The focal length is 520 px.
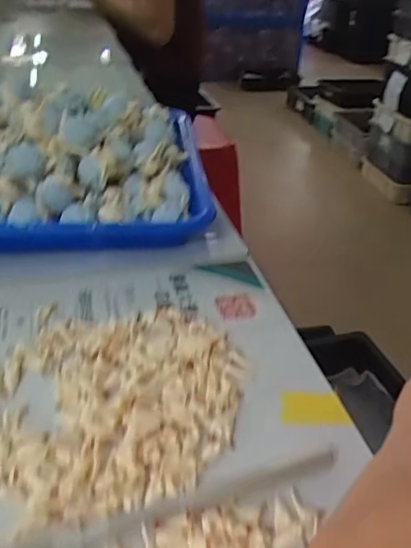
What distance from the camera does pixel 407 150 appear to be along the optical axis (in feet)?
6.667

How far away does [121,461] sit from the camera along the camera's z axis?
0.220 meters

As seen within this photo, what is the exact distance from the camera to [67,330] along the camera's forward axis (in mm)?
289

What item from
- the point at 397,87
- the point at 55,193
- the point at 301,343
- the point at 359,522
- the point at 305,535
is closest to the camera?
the point at 359,522

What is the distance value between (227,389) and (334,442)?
5.6cm

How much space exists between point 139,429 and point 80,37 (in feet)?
3.346

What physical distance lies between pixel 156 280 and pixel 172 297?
0.023 metres

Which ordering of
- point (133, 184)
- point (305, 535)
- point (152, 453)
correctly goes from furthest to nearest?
1. point (133, 184)
2. point (152, 453)
3. point (305, 535)

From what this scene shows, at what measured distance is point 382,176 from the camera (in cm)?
209.5

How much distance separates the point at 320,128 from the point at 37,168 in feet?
8.678

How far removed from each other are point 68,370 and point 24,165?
16.5cm

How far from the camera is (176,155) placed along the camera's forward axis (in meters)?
0.430

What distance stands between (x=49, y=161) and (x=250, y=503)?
26.6 cm

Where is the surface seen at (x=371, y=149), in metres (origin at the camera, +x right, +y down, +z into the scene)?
(0.695, -0.519, 2.159)

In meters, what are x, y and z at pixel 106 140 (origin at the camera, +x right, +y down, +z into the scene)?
(-0.075, -0.101, 0.403)

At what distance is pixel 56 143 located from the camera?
37.2cm

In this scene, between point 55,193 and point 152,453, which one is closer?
point 152,453

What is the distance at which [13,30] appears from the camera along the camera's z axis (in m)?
1.174

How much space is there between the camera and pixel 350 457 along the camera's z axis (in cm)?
23.2

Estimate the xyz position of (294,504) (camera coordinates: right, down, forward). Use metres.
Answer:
(0.036, 0.093, 0.207)

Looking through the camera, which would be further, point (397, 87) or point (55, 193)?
point (397, 87)

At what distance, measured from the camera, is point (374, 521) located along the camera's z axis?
11.4 cm

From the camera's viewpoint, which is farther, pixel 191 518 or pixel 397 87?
pixel 397 87
